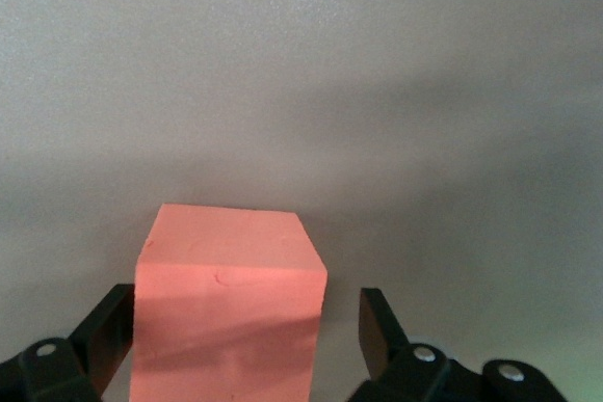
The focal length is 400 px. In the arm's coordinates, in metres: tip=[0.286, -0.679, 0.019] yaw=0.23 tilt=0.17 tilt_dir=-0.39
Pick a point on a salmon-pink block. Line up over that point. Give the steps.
Salmon-pink block: pixel (232, 279)
Spot straight below the gripper: (248, 309)
Gap right in the image ≈ -0.008 m
Gap up in the image ≈ 0.029 m
Image right, in the arm's axes = (cos(yaw), sin(yaw)) = (cos(0.23), sin(0.23)) = (0.974, 0.228)
Image up, in the arm's axes = (-sin(yaw), cos(yaw)) = (-0.228, 0.974)
Move = gap right × image right + gap up × image up = -0.008 × (0.974, 0.228) + 0.029 × (-0.228, 0.974) = (-0.014, 0.026) m
Target = tip + move = (0.286, -0.679) + (-0.014, 0.026) = (0.272, -0.653) m
Distance to move = √((-0.014)² + 0.026²) = 0.030 m
Already lined up (within 0.02 m)? 0.030 ≥ 0.02, so no
